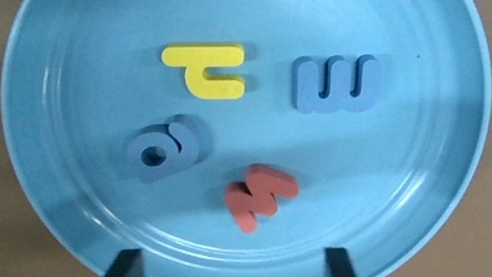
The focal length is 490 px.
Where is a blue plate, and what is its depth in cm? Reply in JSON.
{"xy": [51, 40], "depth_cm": 18.9}
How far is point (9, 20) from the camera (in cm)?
19.9
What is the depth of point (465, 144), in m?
0.209
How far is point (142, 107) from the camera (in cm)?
21.1
